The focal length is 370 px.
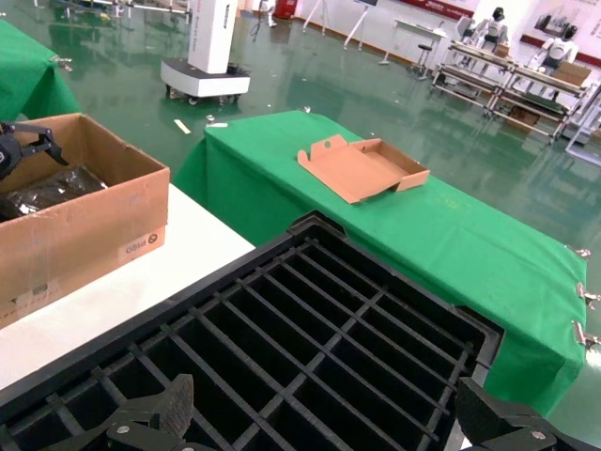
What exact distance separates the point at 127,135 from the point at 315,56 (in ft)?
14.465

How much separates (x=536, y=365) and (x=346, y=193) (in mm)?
639

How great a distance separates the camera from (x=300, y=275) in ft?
1.763

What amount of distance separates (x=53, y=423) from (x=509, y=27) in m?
7.516

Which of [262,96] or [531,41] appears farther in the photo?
[531,41]

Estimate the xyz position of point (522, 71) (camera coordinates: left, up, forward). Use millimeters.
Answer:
(-3247, 2301, 5368)

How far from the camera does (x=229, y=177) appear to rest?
46.38 inches

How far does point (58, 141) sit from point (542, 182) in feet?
15.310

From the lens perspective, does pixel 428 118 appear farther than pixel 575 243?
Yes

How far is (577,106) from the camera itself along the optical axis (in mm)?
5293

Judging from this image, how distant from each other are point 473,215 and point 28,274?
119.9 cm

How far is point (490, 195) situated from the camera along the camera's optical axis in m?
3.403

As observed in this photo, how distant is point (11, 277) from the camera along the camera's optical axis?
45.6 cm

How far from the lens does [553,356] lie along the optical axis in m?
0.822

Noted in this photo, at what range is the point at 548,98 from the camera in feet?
18.224

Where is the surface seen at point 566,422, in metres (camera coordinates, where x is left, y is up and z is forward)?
(-1.131, -0.833, 1.558)

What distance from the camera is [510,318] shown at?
0.847 meters

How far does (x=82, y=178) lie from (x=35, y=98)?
3.025 feet

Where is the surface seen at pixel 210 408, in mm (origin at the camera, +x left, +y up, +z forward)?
(96, -190, 385)

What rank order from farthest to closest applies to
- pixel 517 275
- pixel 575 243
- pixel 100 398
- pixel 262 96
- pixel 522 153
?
pixel 522 153
pixel 262 96
pixel 575 243
pixel 517 275
pixel 100 398

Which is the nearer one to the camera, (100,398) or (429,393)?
(100,398)

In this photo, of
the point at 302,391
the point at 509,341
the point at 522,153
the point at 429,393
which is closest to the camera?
the point at 302,391

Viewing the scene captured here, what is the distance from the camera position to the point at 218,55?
3.100 meters
